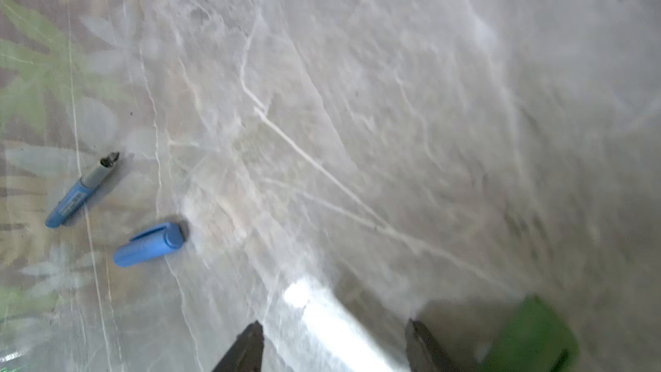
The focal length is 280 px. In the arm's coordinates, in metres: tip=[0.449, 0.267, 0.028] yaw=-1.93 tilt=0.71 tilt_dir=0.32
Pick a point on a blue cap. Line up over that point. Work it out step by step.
Blue cap: at (159, 240)
Spot straight below the gripper: (351, 319)
Offset right in the picture ≈ -0.113 m
Offset up in the picture ≈ 0.023 m
Picture right, in the arm's axes = (cos(yaw), sin(yaw)) = (cos(-1.93), sin(-1.93)) = (-0.352, -0.936)
Picture up, in the arm's axes = (-sin(yaw), cos(yaw)) = (0.936, -0.352)
Move = offset right * picture right + offset up * picture up = -0.113 * (-0.352, -0.936) + 0.023 * (0.936, -0.352) = (0.061, 0.098) m
Goal = tip + move = (0.449, 0.267) + (0.061, 0.098) = (0.510, 0.365) m
Distance to move = sqrt(0.061^2 + 0.098^2) = 0.115 m
Lined up already (within 0.02 m)? 0.115 >= 0.02, so no
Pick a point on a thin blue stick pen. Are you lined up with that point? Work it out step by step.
Thin blue stick pen: at (87, 184)
Spot straight below the gripper: (351, 319)
Offset right in the picture ≈ -0.209 m
Offset up in the picture ≈ 0.056 m
Picture right, in the arm's axes = (cos(yaw), sin(yaw)) = (cos(-1.93), sin(-1.93)) = (-0.352, -0.936)
Picture up, in the arm's axes = (-sin(yaw), cos(yaw)) = (0.936, -0.352)
Move = offset right * picture right + offset up * picture up = -0.209 * (-0.352, -0.936) + 0.056 * (0.936, -0.352) = (0.126, 0.176) m
Goal = tip + move = (0.449, 0.267) + (0.126, 0.176) = (0.575, 0.443) m
Distance to move = sqrt(0.126^2 + 0.176^2) = 0.216 m
Lined up (within 0.02 m)? 0.216 >= 0.02, so no
